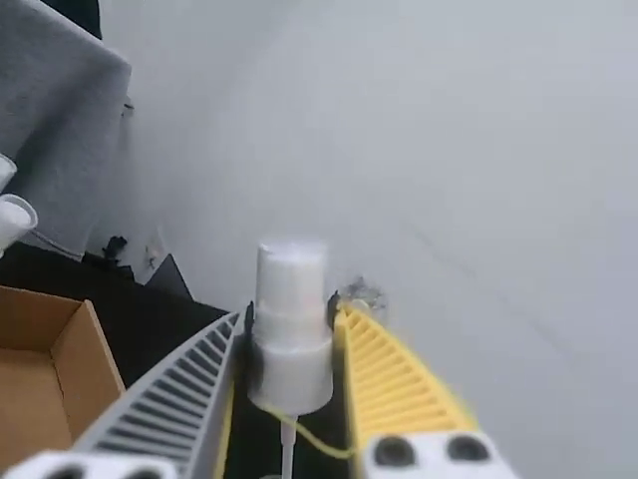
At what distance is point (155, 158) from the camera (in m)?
1.503

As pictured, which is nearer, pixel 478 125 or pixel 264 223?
pixel 478 125

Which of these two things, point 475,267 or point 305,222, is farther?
point 305,222

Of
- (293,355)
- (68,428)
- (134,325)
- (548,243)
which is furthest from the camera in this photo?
(548,243)

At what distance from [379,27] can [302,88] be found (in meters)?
0.238

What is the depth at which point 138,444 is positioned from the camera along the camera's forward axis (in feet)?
0.263

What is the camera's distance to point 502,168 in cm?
81.1

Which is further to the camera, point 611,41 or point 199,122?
point 199,122

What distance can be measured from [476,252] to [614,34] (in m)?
0.423

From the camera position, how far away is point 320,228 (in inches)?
41.02

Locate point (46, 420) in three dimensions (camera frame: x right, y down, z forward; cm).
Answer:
(-17.7, 12.6, 30.6)

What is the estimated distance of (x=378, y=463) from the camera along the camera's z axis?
74 mm

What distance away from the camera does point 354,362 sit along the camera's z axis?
107 mm

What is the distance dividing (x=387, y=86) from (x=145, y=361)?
80.2 centimetres

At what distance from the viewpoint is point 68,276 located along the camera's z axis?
47.5cm

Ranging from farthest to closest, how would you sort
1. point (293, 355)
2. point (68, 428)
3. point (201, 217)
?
point (201, 217), point (68, 428), point (293, 355)

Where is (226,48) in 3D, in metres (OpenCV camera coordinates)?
(-0.249, -0.567, 1.389)

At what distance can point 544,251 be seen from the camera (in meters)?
0.738

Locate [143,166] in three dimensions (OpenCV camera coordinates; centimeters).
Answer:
(-55.9, -22.8, 153.2)

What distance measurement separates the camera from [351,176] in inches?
40.15

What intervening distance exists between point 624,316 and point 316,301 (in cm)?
70.1

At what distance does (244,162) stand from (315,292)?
3.816 ft

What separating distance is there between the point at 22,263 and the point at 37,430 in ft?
0.678
